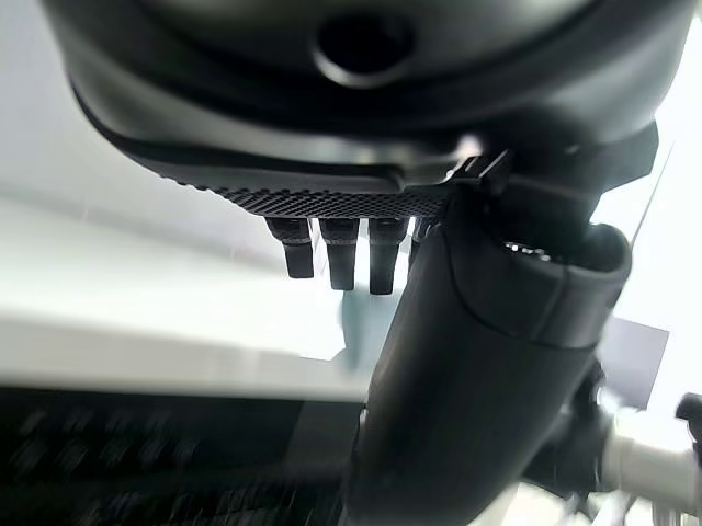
Depth comparison of point (600, 58) and point (372, 438): the farther is point (372, 438).
Depth comparison of point (242, 184) and point (622, 444): the farther is point (622, 444).
Depth comparison of point (436, 290) and point (665, 22): the farther is point (436, 290).
In this image, the depth of point (533, 146) is roughly 5cm.
A string stretched from point (436, 290) to point (622, 444) would measure 29cm.
Measured in 3D, the distance from point (533, 146) to point (665, 22) is 2cm.
